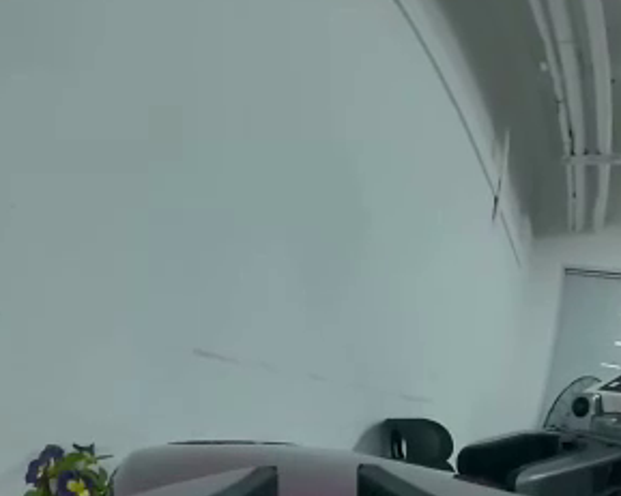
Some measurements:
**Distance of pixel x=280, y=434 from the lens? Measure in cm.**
Around 57.0 cm.

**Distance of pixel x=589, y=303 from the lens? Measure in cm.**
Around 216.9 cm.

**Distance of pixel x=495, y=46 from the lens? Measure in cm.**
Around 185.6 cm.

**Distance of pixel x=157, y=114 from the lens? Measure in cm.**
Around 43.9 cm.

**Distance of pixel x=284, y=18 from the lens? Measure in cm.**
Around 60.7 cm.

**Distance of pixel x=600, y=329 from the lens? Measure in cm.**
Around 204.3 cm.

